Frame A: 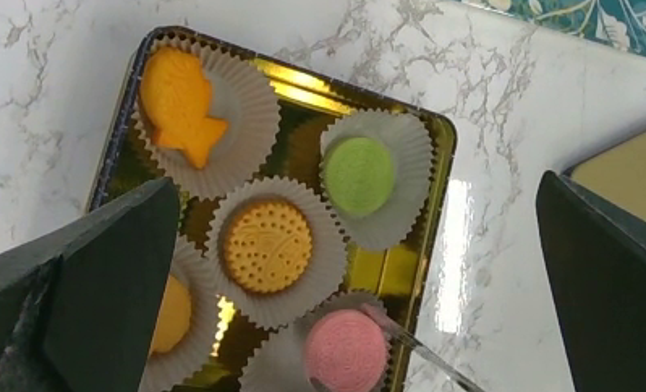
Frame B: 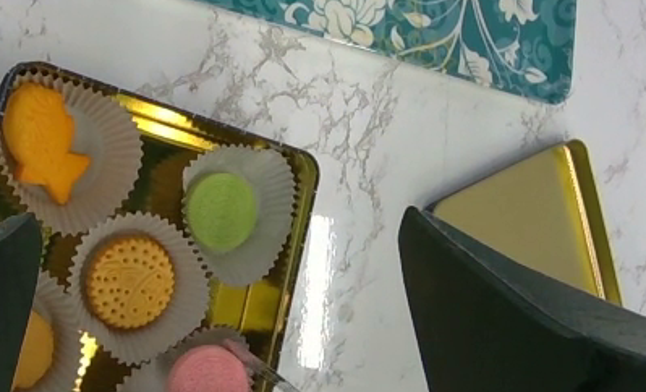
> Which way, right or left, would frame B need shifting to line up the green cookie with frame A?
right
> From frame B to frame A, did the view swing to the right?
no
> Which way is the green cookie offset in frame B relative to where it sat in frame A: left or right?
left
